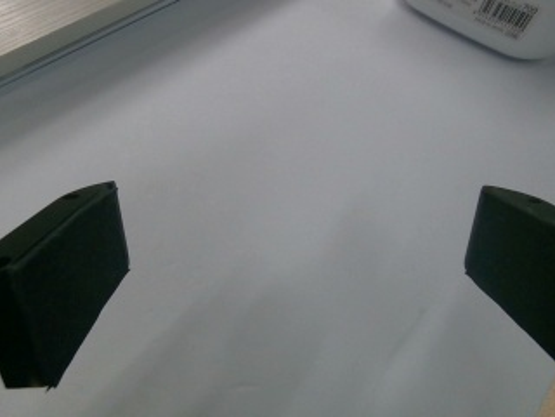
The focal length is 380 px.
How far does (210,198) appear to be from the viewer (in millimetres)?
160

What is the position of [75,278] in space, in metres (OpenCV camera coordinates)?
(-0.040, 0.014, 0.074)

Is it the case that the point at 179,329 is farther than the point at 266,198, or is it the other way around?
the point at 266,198

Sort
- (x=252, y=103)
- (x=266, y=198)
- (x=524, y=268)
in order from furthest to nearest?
(x=252, y=103) > (x=266, y=198) > (x=524, y=268)

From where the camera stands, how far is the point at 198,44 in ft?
0.703

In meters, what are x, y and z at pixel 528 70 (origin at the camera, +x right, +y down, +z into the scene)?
(0.144, -0.079, 0.218)

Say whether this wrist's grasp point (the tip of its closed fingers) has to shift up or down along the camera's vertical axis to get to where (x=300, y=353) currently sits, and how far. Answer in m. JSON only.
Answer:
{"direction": "down", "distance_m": 0.048}

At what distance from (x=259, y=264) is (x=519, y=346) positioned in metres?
0.098

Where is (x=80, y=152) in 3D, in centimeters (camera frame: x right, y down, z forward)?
(-9.0, -2.6, 17.0)

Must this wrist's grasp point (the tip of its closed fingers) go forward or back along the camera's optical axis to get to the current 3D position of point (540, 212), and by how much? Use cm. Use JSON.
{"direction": "back", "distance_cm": 3.5}

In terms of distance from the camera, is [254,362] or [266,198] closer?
[254,362]

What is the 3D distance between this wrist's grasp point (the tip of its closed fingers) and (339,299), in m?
0.045

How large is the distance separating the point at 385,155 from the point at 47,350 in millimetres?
154

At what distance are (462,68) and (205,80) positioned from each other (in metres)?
0.145

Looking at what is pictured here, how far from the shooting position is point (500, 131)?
0.191 meters

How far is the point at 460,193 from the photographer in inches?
6.66

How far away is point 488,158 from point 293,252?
10.7 centimetres

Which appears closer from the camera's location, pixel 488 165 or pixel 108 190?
pixel 108 190

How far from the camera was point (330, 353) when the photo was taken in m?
0.130

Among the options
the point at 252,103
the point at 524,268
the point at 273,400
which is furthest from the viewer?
the point at 252,103

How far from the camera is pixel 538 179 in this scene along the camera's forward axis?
0.176 m

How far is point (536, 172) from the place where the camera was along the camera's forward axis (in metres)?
0.178

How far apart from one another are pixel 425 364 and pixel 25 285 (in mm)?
122

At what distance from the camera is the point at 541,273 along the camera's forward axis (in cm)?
7.6

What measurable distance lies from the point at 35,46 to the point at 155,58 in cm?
5.9

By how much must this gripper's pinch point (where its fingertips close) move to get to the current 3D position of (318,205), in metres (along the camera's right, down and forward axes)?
(0.010, -0.003, 0.050)

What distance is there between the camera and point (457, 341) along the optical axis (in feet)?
0.441
